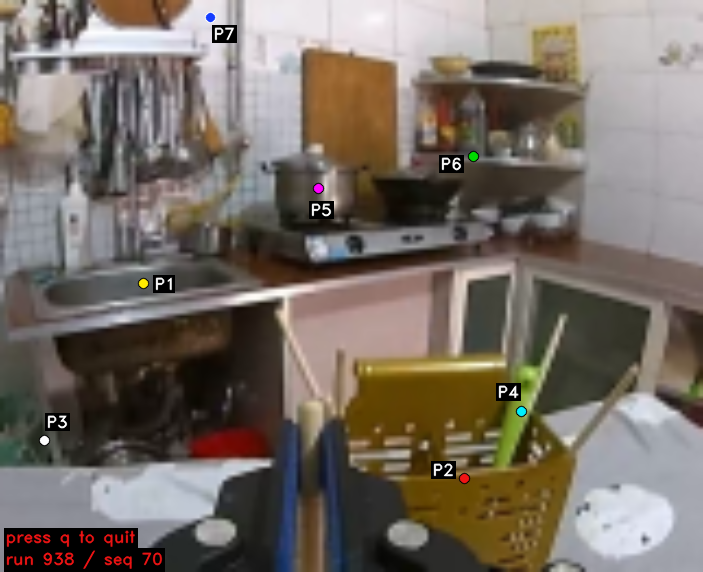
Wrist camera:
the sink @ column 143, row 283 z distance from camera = 1.2 meters.
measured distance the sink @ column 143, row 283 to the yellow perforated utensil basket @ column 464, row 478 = 1.1 meters.
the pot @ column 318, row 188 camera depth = 1.4 meters.
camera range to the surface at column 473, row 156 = 2.0 meters.
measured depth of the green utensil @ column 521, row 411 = 0.3 meters.
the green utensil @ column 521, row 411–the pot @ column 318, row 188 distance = 1.1 meters.
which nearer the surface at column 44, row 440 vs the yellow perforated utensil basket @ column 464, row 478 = The yellow perforated utensil basket @ column 464, row 478.
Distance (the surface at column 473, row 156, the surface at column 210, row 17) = 1.1 meters.
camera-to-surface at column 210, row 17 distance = 1.4 meters.
